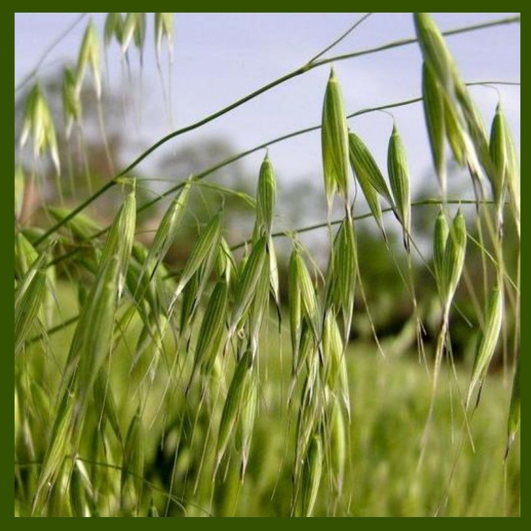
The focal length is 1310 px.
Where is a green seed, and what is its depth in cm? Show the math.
Location: (334, 142)
Edge pixels: (329, 211), (332, 69)
Size in the image = √((332 - 329)² + (211 - 69)²) = 142 px
Real size ≈ 2.4 cm
Distance from the camera = focal length · real size / size in the image = 1310 · 2.4 / 142 = 22.1 cm
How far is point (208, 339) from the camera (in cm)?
23.2
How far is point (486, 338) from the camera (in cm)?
23.3
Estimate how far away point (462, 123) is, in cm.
19.6
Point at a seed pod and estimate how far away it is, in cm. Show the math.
Location: (97, 326)
Edge pixels: (79, 403), (113, 257)
Size in the image = √((113 - 79)² + (403 - 257)²) = 150 px
Real size ≈ 2.4 cm
Distance from the camera = focal length · real size / size in the image = 1310 · 2.4 / 150 = 21.0 cm
